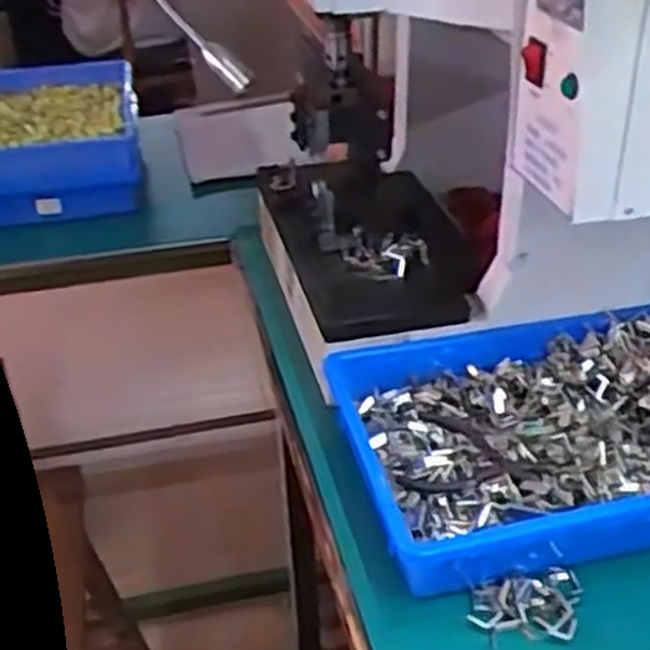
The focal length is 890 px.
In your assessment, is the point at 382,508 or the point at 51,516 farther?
the point at 51,516

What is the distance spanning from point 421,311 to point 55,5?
2.319 metres

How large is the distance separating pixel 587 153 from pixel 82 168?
70.2 cm

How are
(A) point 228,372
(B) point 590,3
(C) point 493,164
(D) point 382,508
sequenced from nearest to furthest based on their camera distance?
(B) point 590,3, (D) point 382,508, (C) point 493,164, (A) point 228,372

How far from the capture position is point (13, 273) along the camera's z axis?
3.549 feet

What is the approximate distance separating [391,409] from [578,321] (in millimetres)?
198

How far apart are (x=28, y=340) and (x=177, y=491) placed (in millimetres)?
630

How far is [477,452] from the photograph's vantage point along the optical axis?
698 millimetres

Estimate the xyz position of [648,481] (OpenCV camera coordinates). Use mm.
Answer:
(243, 117, 666)

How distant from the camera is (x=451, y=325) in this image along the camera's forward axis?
0.804 m

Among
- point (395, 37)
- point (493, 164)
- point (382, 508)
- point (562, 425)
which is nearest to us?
point (382, 508)

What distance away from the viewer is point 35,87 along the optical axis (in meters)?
1.341

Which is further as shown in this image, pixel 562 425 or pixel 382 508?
pixel 562 425

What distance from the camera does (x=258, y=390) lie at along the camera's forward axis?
213.8cm

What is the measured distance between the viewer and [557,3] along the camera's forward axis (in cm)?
58.6

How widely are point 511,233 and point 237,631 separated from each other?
2.982ft

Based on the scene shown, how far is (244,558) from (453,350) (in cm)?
106.3

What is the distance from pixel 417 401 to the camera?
2.568 ft

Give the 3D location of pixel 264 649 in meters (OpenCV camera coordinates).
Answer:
(-0.095, 0.509, 1.401)

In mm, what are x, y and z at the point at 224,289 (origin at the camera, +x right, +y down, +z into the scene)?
(-237, -84, 2104)

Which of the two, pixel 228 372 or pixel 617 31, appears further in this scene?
pixel 228 372

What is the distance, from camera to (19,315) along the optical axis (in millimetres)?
2120

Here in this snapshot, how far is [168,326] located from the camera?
213.9 centimetres
